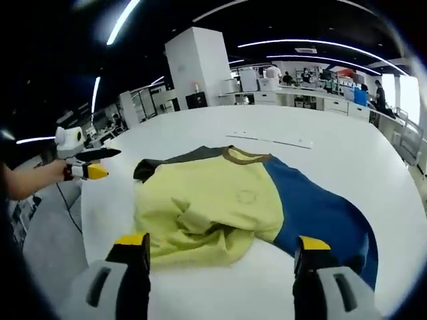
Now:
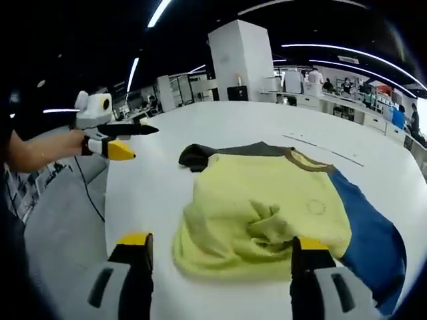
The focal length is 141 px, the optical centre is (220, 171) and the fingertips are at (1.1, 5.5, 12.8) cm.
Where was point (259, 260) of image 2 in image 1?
[188, 247]
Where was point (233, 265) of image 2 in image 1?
[169, 253]
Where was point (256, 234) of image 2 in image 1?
[182, 226]
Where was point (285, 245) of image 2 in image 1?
[207, 233]
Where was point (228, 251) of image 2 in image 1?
[161, 241]
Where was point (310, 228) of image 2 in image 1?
[237, 217]
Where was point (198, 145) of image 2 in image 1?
[147, 160]
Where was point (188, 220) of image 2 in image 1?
[136, 223]
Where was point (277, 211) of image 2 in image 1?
[190, 206]
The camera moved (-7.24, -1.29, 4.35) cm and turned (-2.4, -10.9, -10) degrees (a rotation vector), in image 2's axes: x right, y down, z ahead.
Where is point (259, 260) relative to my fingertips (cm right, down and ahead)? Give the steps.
In image 1: (188, 247)
Lens distortion: too large to triangulate
Depth ≈ 13.8 cm
Right of the camera ≈ 4.6 cm
Down from the camera ≈ 10.4 cm
From the fingertips = (right, down, depth) - fingertips = (4.6, 10.4, 13.8) - (1.1, 5.5, 12.8) = (3.5, 4.9, 1.0) cm
Between the fingers? no
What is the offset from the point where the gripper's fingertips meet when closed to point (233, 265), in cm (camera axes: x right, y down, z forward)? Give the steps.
In image 1: (169, 253)
Lens distortion: too large to triangulate
Depth ≈ 14.0 cm
Right of the camera ≈ 1.6 cm
Down from the camera ≈ 11.0 cm
From the fingertips = (right, down, depth) - fingertips = (1.6, 11.0, 14.0) - (1.1, 5.5, 12.8) = (0.5, 5.5, 1.2) cm
Between the fingers? no
